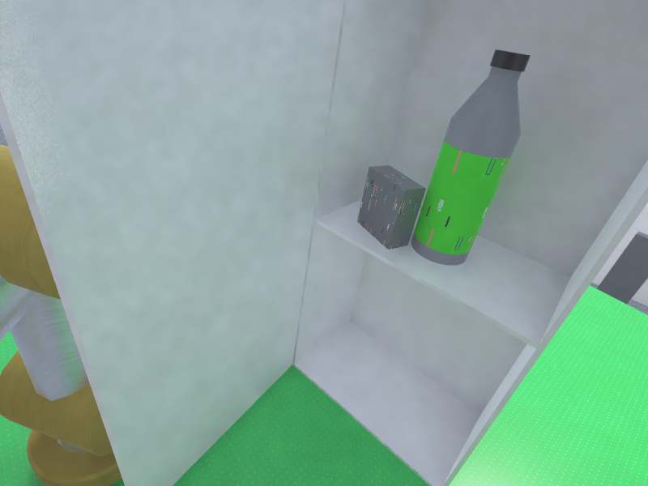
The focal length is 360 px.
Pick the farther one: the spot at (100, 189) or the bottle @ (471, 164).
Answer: The bottle @ (471, 164)
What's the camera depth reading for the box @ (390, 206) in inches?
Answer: Roughly 15.5 in
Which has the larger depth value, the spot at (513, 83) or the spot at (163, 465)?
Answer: The spot at (163, 465)
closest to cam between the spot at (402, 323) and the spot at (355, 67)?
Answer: The spot at (355, 67)
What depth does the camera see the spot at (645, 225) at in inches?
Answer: Roughly 85.8 in
